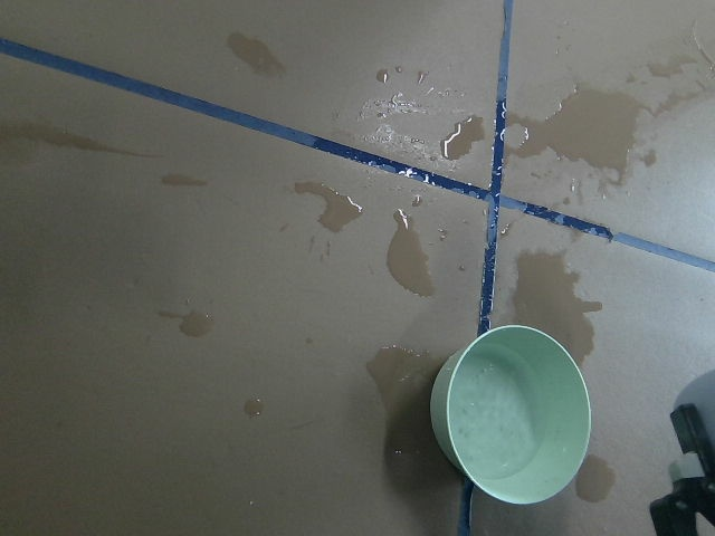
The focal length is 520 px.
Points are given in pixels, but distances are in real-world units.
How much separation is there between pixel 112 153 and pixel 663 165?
504 mm

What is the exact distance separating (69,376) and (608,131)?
1.641 ft

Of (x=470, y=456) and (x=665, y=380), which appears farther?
(x=665, y=380)

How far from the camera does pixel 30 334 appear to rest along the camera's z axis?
11.99 inches

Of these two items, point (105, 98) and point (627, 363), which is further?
point (627, 363)

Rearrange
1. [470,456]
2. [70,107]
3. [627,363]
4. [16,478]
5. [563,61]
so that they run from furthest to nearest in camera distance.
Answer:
[563,61], [627,363], [470,456], [70,107], [16,478]

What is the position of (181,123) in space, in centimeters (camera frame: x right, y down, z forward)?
(-12.2, -10.2, 36.0)

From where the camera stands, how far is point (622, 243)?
1.584 ft

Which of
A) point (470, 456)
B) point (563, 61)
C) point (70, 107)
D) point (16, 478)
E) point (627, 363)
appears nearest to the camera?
point (16, 478)

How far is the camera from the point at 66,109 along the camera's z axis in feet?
1.099

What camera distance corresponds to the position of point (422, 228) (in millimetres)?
411

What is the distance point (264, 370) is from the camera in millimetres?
348

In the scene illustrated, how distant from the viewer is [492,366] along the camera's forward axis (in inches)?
15.86

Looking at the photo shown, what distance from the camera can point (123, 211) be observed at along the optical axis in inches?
13.22

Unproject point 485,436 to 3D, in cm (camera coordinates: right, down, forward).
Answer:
(9.6, 12.4, 39.2)

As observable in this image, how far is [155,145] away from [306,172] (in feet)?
0.344

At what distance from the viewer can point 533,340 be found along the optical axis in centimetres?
38.3

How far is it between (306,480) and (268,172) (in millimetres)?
214

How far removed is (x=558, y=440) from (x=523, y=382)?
0.048m

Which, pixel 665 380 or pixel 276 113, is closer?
pixel 276 113

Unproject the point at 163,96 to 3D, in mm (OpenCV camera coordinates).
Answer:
(-134, -121, 359)

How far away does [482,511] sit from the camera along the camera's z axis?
0.382m

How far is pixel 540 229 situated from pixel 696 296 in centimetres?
18.8
